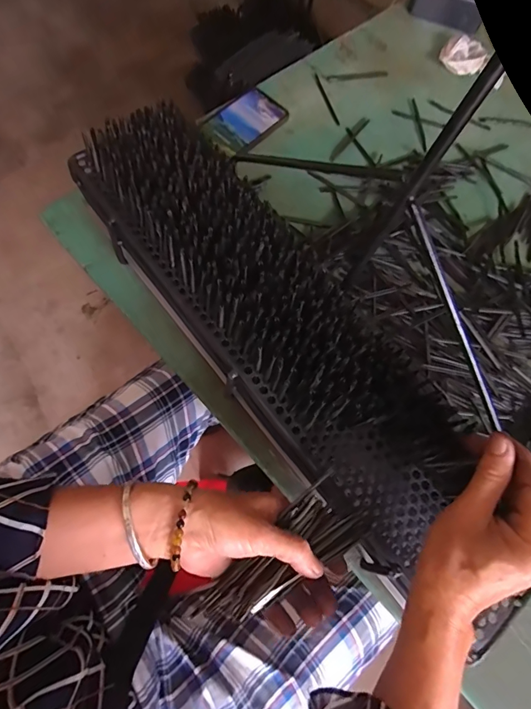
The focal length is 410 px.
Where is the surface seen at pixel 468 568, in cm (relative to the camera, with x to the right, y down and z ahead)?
(12.7, 13.3, 25.5)

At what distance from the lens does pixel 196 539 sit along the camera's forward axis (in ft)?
0.957

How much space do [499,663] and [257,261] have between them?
46.4 cm

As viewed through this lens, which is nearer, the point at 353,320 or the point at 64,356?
the point at 353,320

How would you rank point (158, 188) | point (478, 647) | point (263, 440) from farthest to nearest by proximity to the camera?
point (263, 440), point (158, 188), point (478, 647)

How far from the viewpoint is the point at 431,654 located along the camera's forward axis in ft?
0.825

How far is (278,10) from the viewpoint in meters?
1.045

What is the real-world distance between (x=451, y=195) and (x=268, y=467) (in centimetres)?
46.9

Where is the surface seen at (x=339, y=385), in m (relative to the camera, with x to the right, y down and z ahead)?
(0.064, 0.027, 0.349)

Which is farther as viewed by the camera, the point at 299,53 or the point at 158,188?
the point at 299,53

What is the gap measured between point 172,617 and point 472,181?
697 mm

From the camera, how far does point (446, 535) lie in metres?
0.269

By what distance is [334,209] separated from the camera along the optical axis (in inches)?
22.52

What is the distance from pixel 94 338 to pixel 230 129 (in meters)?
0.706

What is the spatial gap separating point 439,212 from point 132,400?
0.501 m

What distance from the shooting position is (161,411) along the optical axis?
0.516 metres

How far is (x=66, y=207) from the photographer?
54.0 cm

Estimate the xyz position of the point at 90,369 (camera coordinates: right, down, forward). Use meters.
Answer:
(-0.463, 0.039, 1.083)

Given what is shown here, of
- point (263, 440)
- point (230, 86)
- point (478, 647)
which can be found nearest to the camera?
point (478, 647)

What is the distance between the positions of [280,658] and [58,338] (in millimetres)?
954

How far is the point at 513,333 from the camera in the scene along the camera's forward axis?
1.705 feet

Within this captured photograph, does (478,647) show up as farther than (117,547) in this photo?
Yes

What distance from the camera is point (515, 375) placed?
497 millimetres
